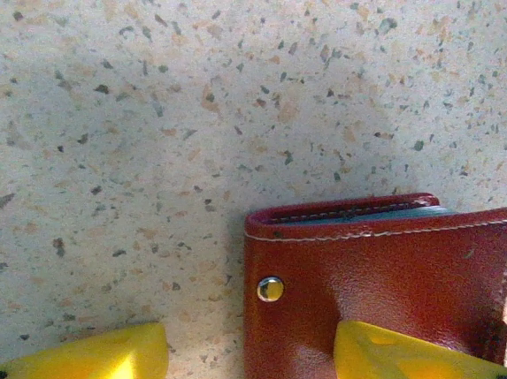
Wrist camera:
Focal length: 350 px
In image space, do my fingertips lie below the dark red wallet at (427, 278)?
Yes.

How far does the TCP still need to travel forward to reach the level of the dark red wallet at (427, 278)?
8 mm from the fingertips.

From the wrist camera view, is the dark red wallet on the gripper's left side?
No.

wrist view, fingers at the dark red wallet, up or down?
Shift up, then it points at the dark red wallet.

